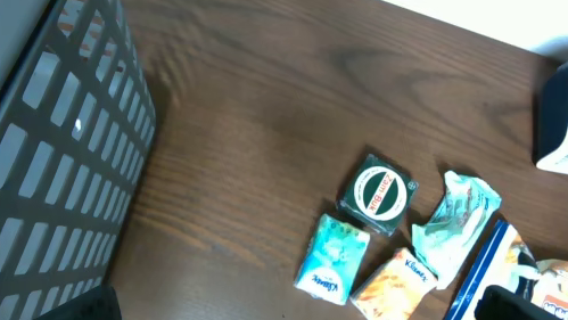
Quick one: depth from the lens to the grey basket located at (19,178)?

6.3 in.

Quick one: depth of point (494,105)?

17.4 in.

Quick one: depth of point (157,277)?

14.3 in.

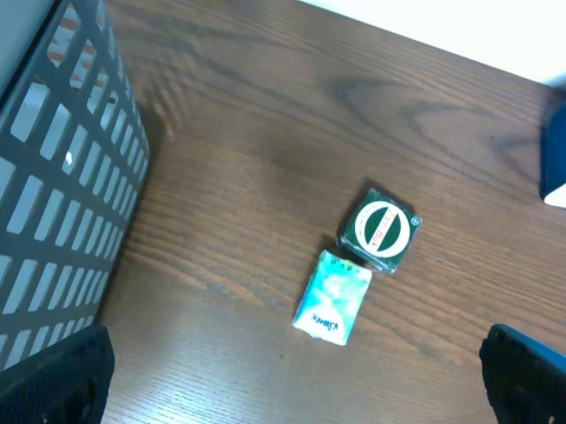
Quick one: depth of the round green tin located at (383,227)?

14.8 in.

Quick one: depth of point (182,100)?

16.5 in.

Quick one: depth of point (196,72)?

16.8 in.

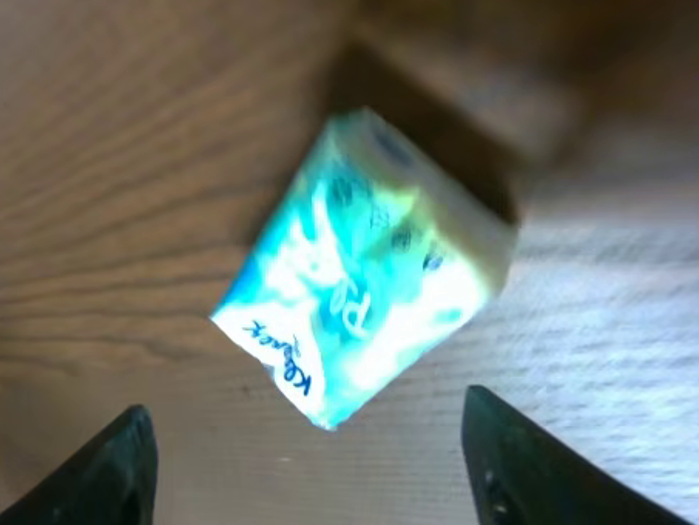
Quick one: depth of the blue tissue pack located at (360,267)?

4.3 in.

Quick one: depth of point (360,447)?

7.2 in.

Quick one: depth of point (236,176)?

6.1 in.

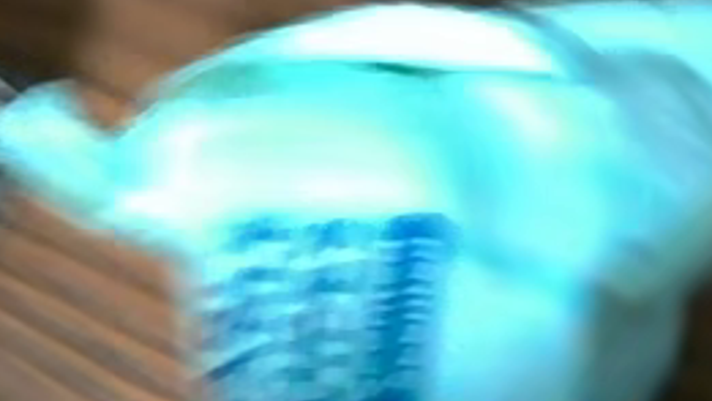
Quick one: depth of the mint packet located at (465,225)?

2.9 in.

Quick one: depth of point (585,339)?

3.0 in.

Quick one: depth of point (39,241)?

5.0 in.

